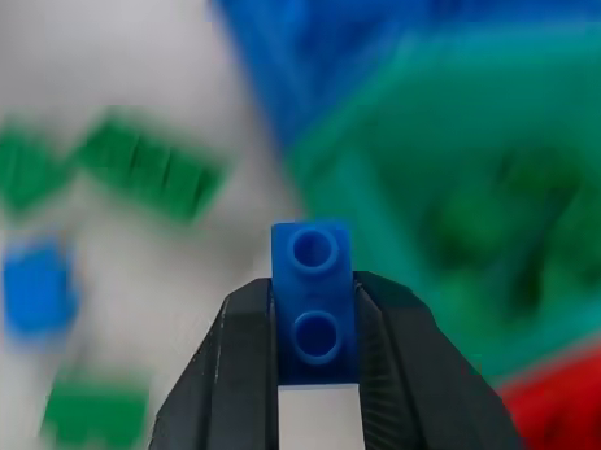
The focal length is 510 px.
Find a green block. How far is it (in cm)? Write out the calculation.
Position in the image: (152, 166)
Endpoints: (88, 137), (213, 196)
Span in the image = √((213 − 88)² + (196 − 137)²) = 138 px
Physical span ≈ 6.3 cm
Depth = focal length × physical span / span in the image = 510 × 6.3 / 138 = 23.3 cm
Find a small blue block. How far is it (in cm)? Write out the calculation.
Position in the image: (313, 292)
Endpoints: (308, 223), (318, 384)
Span in the image = √((318 − 308)² + (384 − 223)²) = 161 px
Physical span ≈ 3.0 cm
Depth = focal length × physical span / span in the image = 510 × 3.0 / 161 = 9.5 cm
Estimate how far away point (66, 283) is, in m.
0.206
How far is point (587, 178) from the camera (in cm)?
25.3
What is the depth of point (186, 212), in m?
0.219
